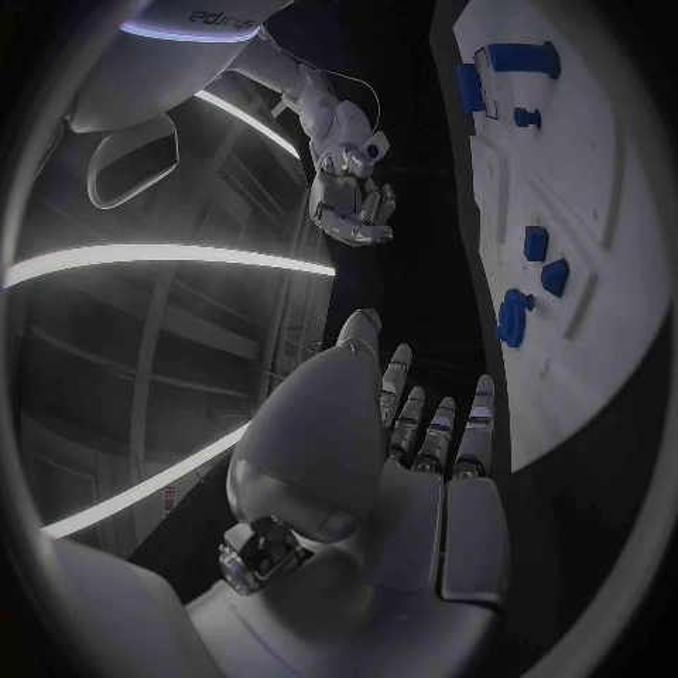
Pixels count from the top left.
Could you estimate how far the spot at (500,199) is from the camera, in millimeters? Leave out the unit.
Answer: 167
